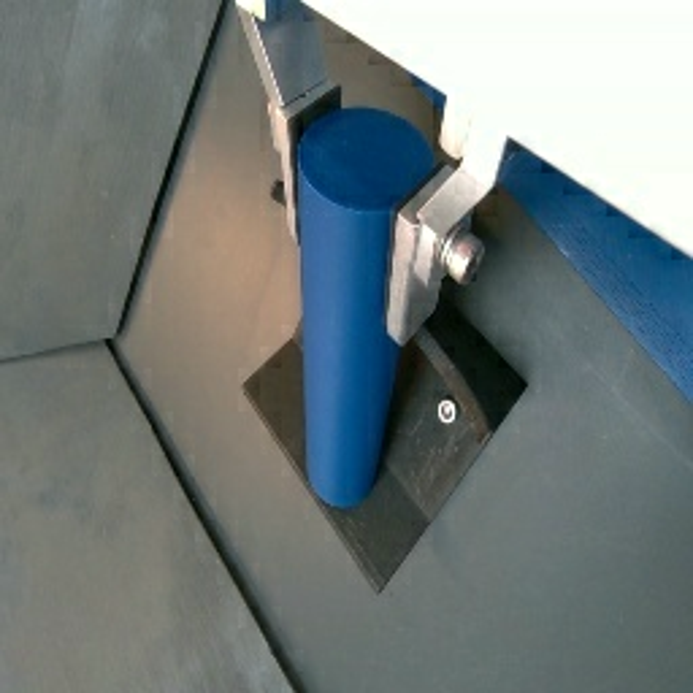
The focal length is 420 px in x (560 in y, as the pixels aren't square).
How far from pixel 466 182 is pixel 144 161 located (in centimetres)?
29.3

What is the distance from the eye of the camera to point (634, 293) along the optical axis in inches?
5.50

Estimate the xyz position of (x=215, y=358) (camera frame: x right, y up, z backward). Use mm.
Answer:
(-94, -7, -323)

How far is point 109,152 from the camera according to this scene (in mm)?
318

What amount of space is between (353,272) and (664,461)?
0.506 feet

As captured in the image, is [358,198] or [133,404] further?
[133,404]

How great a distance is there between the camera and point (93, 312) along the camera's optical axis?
0.373 m

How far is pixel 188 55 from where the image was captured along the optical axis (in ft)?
0.965

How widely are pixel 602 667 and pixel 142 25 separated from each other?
0.389m

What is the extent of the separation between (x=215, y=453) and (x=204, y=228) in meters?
0.130

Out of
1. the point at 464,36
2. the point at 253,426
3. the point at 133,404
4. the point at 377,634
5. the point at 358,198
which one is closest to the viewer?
the point at 464,36

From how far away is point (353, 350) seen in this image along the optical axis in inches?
5.83

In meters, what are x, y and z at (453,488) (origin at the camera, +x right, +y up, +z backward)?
(0.061, -0.056, -0.223)

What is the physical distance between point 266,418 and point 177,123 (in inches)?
7.30

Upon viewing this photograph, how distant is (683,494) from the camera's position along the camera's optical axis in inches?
6.94

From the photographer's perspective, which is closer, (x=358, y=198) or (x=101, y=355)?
(x=358, y=198)

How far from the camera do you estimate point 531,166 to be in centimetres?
15.3

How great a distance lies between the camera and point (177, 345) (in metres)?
0.346

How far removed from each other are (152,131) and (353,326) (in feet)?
0.830

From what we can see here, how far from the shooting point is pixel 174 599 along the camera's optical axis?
1.028 ft

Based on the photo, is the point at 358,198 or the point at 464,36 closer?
the point at 464,36

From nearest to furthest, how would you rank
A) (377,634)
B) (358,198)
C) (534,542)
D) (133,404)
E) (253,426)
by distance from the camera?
(358,198) → (534,542) → (377,634) → (253,426) → (133,404)

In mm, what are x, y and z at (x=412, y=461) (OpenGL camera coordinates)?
(41, -48, -234)
